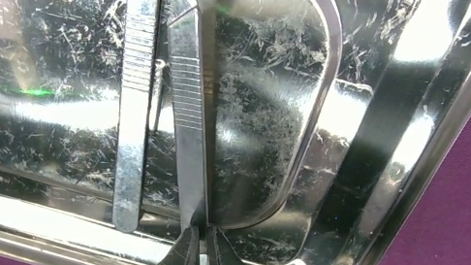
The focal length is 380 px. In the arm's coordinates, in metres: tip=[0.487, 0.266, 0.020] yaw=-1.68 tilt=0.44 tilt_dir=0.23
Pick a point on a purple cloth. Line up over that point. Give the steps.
Purple cloth: at (447, 259)
Going straight down, the gripper lands at: (202, 236)
Error right in the image ≈ 0.093 m
Error up in the image ≈ -0.004 m
Image right, in the arm's axes = (cos(yaw), sin(yaw)) = (cos(-1.68), sin(-1.68)) = (-0.109, -0.994)
Image up, in the arm's axes = (-sin(yaw), cos(yaw)) = (0.994, -0.109)
Move = error right × image right + error up × image up = 0.093 × (-0.109, -0.994) + (-0.004) × (0.994, -0.109) = (-0.014, -0.092) m
New position = tip + move = (0.487, 0.266) + (-0.014, -0.092) = (0.473, 0.174) m
Distance to move = √((-0.014)² + (-0.092)²) = 0.093 m
Lined up already (within 0.02 m)? 0.093 ≥ 0.02, so no
